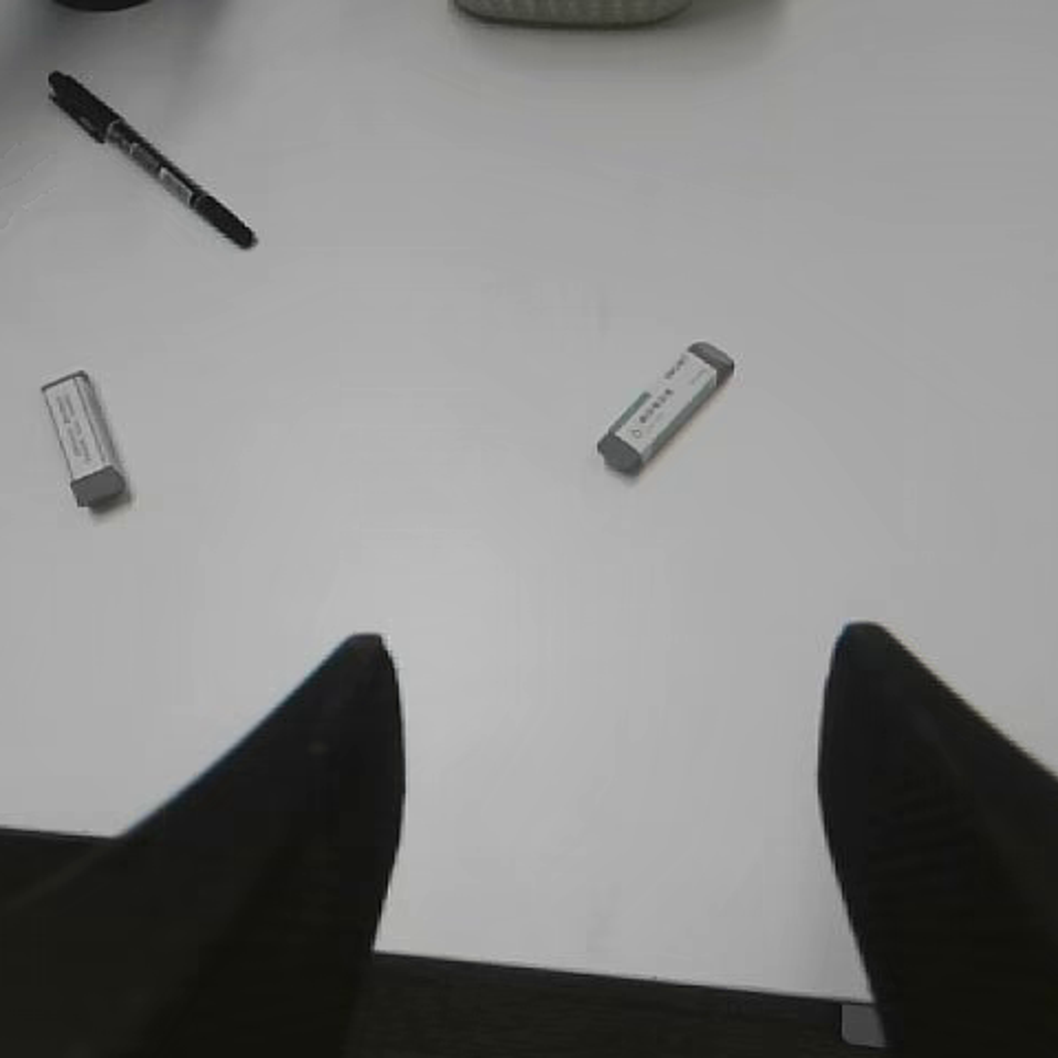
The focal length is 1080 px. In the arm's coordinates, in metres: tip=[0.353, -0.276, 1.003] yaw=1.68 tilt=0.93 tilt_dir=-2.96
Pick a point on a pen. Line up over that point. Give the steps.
Pen: pixel (148, 162)
Going straight down, the gripper lands at: (678, 936)
Error right in the image ≈ -0.208 m
Error up in the image ≈ 0.307 m
Image right, in the arm's axes = (cos(yaw), sin(yaw)) = (cos(1.68), sin(1.68)) = (-0.109, 0.994)
Image up, in the arm's axes = (-sin(yaw), cos(yaw)) = (-0.994, -0.109)
Move = error right * image right + error up * image up = -0.208 * (-0.109, 0.994) + 0.307 * (-0.994, -0.109) = (-0.282, -0.240) m
New position = tip + move = (0.353, -0.276) + (-0.282, -0.240) = (0.071, -0.516) m
Length of the move = sqrt((-0.282)^2 + (-0.240)^2) = 0.370 m
Already lined up (within 0.02 m)? 0.370 >= 0.02, so no
